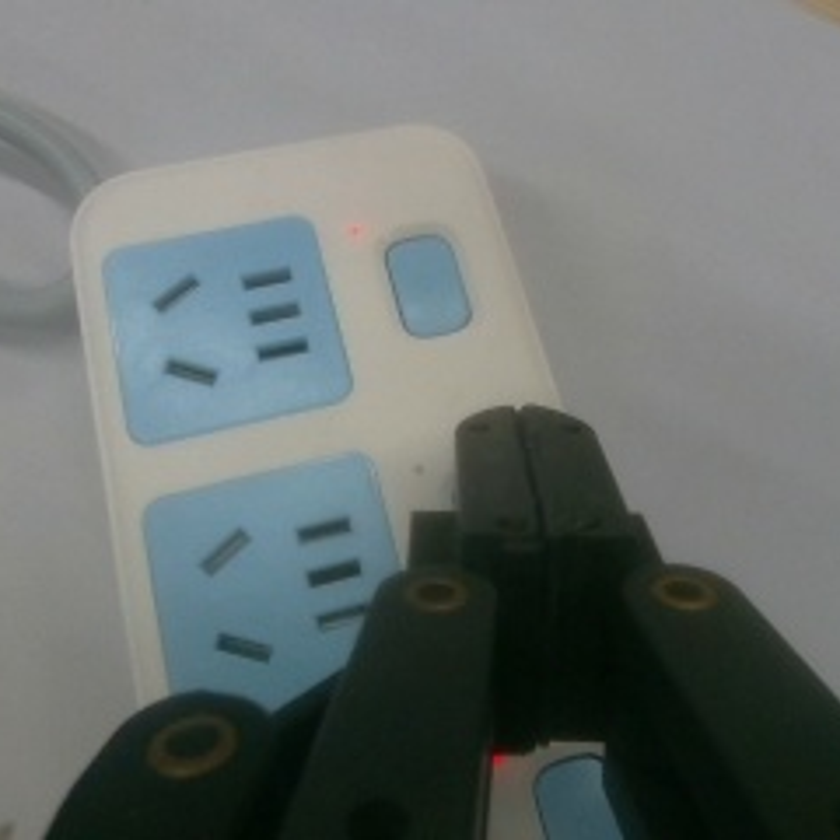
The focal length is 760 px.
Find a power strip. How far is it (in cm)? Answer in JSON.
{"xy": [309, 323], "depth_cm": 12.1}
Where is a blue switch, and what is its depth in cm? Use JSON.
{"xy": [428, 285], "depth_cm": 12.5}
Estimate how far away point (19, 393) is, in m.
0.14
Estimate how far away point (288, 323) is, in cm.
12.0
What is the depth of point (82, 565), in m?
0.14
